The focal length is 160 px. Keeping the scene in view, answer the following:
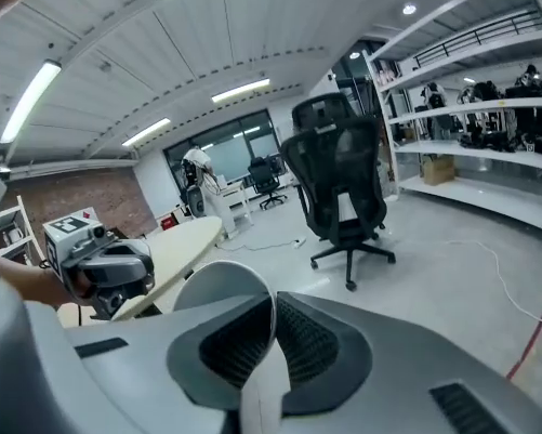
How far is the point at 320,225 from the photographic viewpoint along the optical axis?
40.27 inches

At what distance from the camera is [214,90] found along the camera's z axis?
3040 mm

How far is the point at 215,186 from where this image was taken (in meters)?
2.355

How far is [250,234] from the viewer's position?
259.1cm

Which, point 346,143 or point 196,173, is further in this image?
point 196,173

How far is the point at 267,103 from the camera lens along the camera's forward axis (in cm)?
445.6

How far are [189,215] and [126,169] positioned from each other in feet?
8.555

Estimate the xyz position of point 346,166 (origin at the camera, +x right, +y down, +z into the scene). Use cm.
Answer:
(40.0, -26.8, 79.4)

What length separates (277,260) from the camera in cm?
169.2

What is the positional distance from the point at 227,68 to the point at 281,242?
3.301m

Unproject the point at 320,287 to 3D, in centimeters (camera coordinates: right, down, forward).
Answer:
(37.4, 53.3, 115.7)

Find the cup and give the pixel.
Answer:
[216,284]

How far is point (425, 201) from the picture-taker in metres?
1.579

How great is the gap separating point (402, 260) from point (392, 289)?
31.2 cm

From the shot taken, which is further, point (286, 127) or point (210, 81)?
point (286, 127)

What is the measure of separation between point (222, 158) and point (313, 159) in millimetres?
4713

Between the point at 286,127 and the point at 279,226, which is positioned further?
the point at 286,127

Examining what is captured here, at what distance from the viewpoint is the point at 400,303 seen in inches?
30.30
